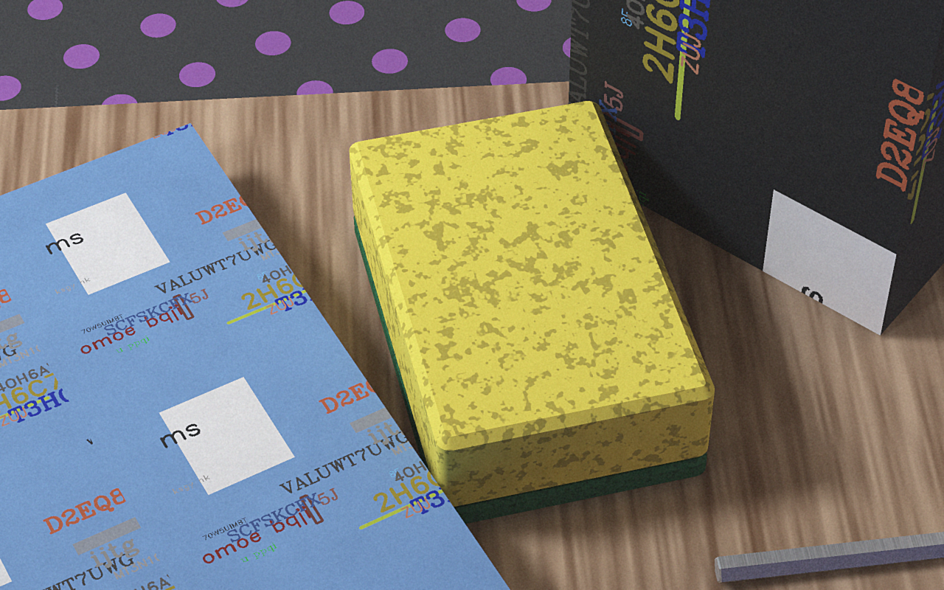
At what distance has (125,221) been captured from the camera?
52.4 cm

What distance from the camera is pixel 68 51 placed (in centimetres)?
58.8

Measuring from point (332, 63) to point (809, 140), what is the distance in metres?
0.143

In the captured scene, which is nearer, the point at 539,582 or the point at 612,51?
the point at 539,582

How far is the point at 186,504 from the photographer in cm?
47.1

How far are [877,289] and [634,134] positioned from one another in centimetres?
6.8

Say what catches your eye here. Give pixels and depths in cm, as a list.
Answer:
- sponge [529, 312]: 48.7 cm

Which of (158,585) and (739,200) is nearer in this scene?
(158,585)

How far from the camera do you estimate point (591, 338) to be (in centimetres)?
48.2

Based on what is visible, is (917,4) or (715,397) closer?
(917,4)

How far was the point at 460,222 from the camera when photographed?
505 mm

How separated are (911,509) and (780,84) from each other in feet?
0.312

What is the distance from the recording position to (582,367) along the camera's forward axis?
18.78 inches

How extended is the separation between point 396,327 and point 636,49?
8.4 centimetres

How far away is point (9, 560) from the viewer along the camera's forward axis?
46.2 centimetres

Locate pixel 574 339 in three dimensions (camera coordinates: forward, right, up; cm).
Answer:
(48.2, 2.2, -0.9)

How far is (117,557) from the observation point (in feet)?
1.518

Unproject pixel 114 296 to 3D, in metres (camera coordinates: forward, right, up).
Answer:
(0.509, -0.080, 0.000)
